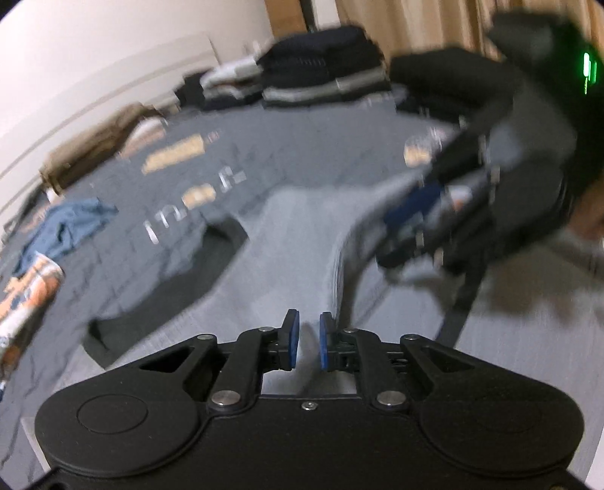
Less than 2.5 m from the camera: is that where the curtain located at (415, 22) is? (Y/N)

Y.

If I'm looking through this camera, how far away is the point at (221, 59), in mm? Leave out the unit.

1545

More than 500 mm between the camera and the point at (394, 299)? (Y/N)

N.

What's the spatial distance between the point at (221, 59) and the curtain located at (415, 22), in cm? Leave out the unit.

126.9

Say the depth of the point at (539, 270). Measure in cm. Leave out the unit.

18.6

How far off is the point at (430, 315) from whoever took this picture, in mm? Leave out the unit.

187

